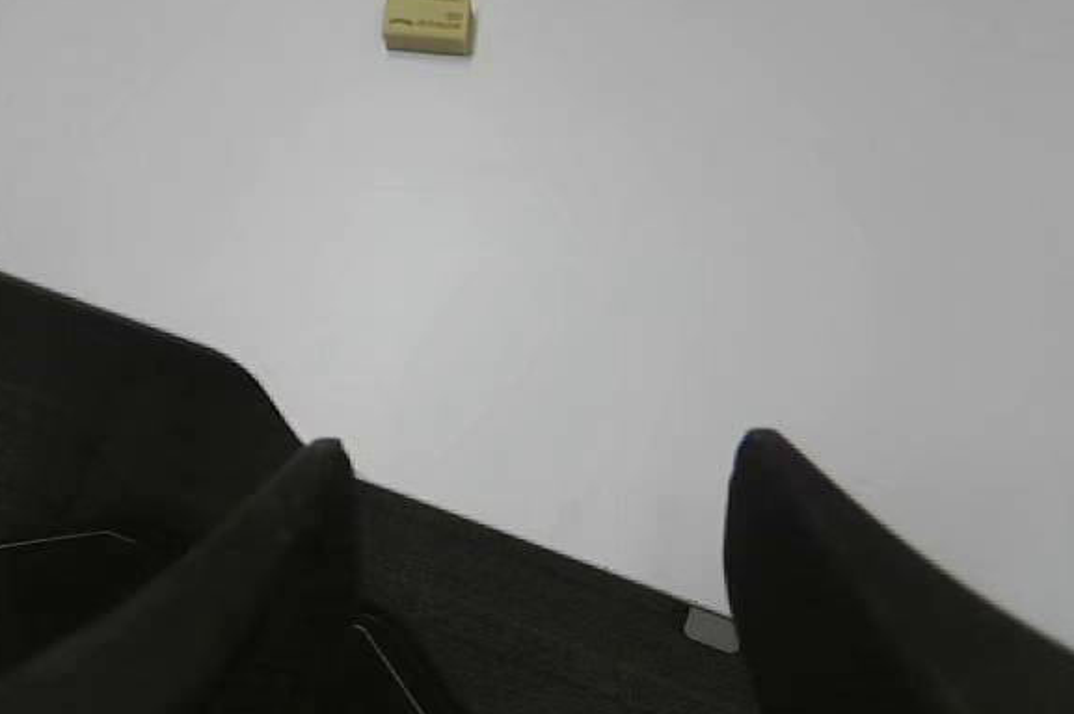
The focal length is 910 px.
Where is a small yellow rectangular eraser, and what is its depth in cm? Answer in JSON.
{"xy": [430, 21], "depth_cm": 34.6}
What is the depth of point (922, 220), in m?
0.338
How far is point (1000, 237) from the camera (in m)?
0.337
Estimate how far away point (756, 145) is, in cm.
34.6
